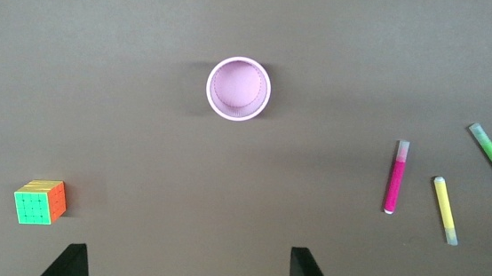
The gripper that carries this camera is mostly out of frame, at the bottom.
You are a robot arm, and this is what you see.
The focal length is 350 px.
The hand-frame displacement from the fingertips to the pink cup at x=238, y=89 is 5.7 cm right, 10.7 cm up and 42.3 cm forward.
